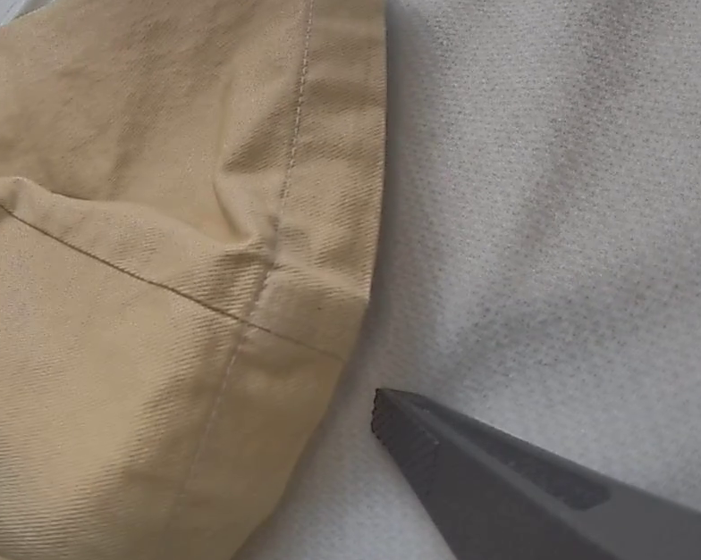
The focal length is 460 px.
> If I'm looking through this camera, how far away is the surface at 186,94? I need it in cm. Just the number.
11.6
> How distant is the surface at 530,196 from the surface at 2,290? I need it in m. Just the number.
0.118
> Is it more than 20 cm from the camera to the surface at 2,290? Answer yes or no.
no
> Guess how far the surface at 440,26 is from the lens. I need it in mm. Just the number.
115
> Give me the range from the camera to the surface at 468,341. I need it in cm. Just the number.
9.2
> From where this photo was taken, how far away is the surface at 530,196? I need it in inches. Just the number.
3.7
